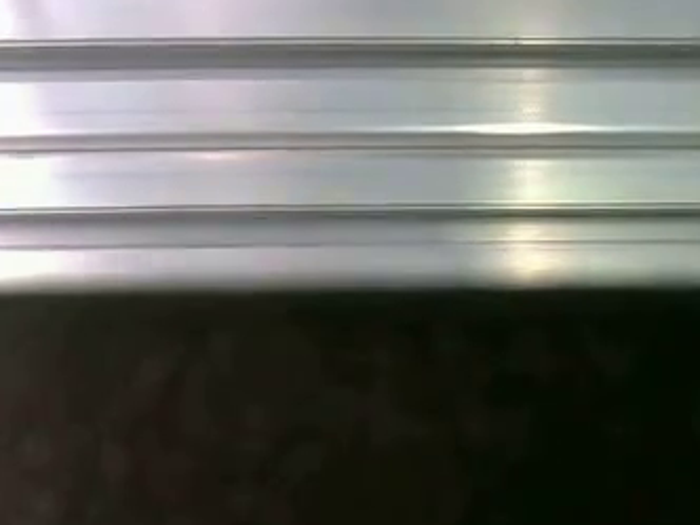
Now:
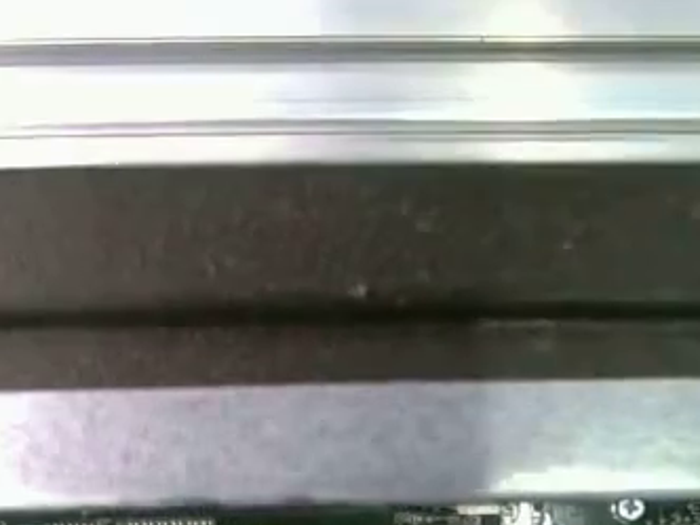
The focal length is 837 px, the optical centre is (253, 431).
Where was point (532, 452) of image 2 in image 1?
out of view
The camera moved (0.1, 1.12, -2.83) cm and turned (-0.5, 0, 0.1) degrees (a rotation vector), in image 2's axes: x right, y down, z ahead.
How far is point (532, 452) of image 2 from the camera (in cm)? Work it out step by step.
Match in image 1: out of view, so can't triangulate
Estimated depth ≈ 4.5 cm
